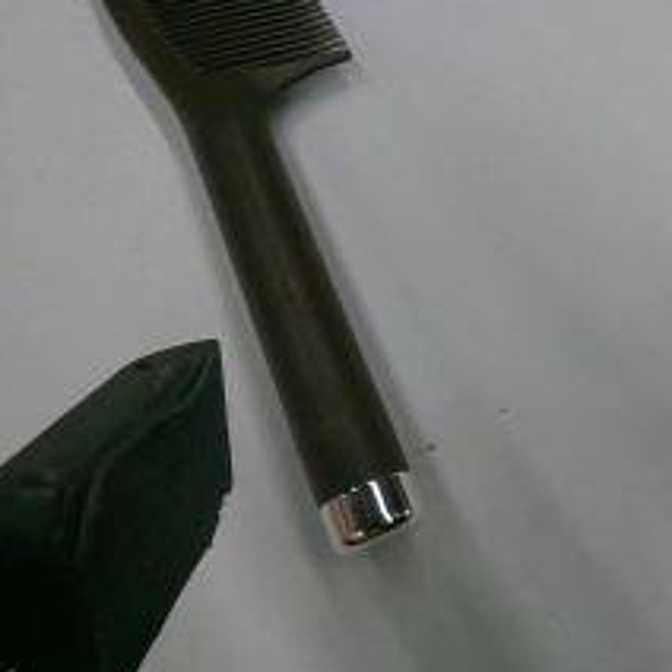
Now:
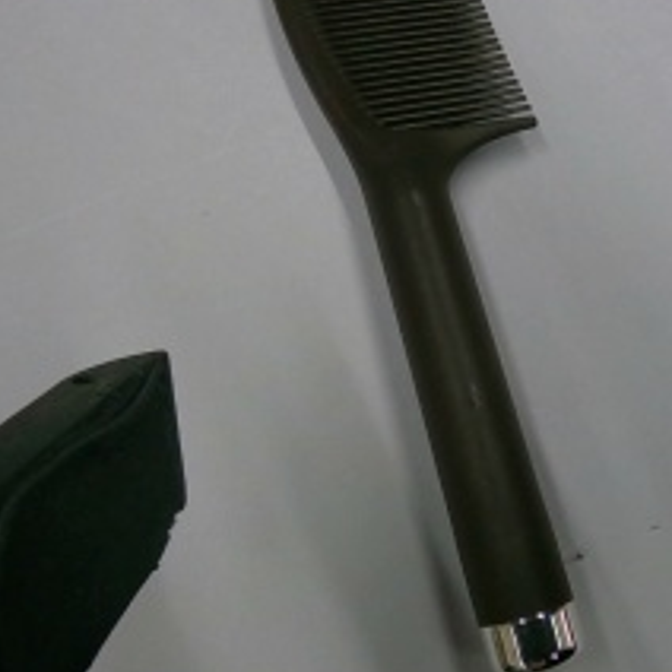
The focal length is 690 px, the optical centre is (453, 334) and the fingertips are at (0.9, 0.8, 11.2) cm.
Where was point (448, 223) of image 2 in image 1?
[266, 147]
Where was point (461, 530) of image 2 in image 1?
[293, 419]
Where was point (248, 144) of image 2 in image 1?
[77, 108]
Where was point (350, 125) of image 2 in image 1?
[168, 72]
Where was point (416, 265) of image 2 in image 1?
[236, 187]
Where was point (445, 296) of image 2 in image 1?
[264, 210]
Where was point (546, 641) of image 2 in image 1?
[379, 506]
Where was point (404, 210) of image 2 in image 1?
[219, 137]
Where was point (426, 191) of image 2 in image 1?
[242, 120]
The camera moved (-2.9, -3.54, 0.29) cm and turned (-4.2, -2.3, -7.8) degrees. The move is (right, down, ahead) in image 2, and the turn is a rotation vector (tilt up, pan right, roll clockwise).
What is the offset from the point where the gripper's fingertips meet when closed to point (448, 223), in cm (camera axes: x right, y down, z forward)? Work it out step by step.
In image 1: (266, 147)
Lens distortion: small
Corrected for the turn = (266, 147) rotated by (4.2, 2.3, 7.8) degrees = (322, 71)
Shift in y = 71 - 223 = -152 px
Pixels from centre = 71 - 334 = -263 px
Depth = (focal length * move down - pixels from centre * move ahead) / shift = (690 * (-3.54) - (-263) * 0.29) / (-152) = (-2442.6 - (-76.27)) / (-152) = -2366.33 / (-152) = 15.6 cm
Right of the camera = (x - centre x) * depth / focal length = (448 - 453) * 15.6 / 690 = -0.1 cm
Down from the camera = (y - centre y) * depth / focal length = (223 - 334) * 15.6 / 690 = -2.5 cm
From the fingertips = (right, down, depth) - fingertips = (-0.1, -2.5, 15.6) - (0.9, 0.8, 11.2) = (-1.0, -3.3, 4.4) cm
Is that point where the fingertips would close? no
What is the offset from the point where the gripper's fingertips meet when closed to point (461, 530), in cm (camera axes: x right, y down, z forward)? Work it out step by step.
In image 1: (293, 419)
Lens distortion: small
Corrected for the turn = (293, 419) rotated by (4.2, 2.3, 7.8) degrees = (316, 347)
Shift in y = 347 - 530 = -183 px
Pixels from centre = 347 - 334 = 13 px
Depth = (focal length * move down - pixels from centre * move ahead) / shift = (690 * (-3.54) - 13 * 0.29) / (-183) = (-2442.6 - 3.77) / (-183) = -2446.37 / (-183) = 13.4 cm
Right of the camera = (x - centre x) * depth / focal length = (461 - 453) * 13.4 / 690 = 0.2 cm
Down from the camera = (y - centre y) * depth / focal length = (530 - 334) * 13.4 / 690 = 3.8 cm
From the fingertips = (right, down, depth) - fingertips = (0.2, 3.8, 13.4) - (0.9, 0.8, 11.2) = (-0.7, 3.0, 2.2) cm
Is that point where the fingertips would close? no
